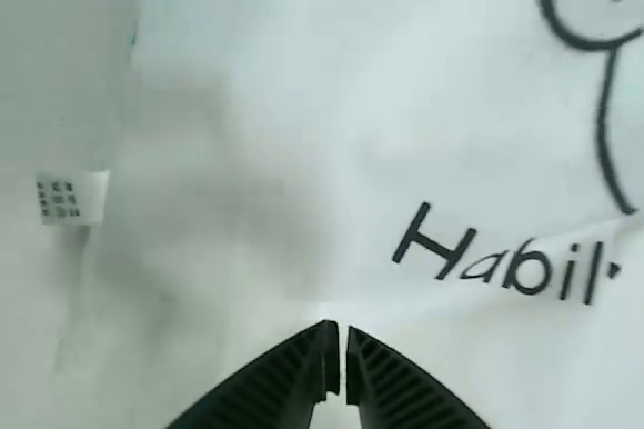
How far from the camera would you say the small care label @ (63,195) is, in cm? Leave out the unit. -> 16.3
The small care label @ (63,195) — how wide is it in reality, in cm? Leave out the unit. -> 2.1
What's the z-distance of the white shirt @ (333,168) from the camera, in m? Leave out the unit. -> 0.167
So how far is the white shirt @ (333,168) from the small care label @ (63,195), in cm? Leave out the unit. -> 8.8
